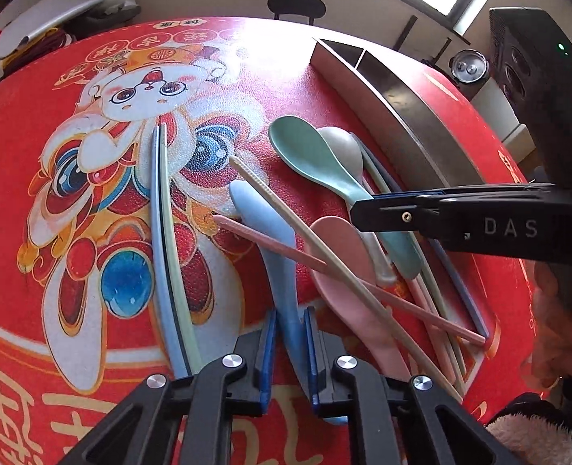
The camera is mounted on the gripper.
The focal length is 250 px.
lens-to-spot at (258, 434) distance ... 9.7 cm
the pink chopstick near (291, 250) distance from lens ... 11.8 cm
the pink spoon near (339, 296) depth (from camera) ... 13.5 cm
farther from viewpoint the spot at (379, 214) vs the spot at (315, 365) ... The spot at (379, 214)
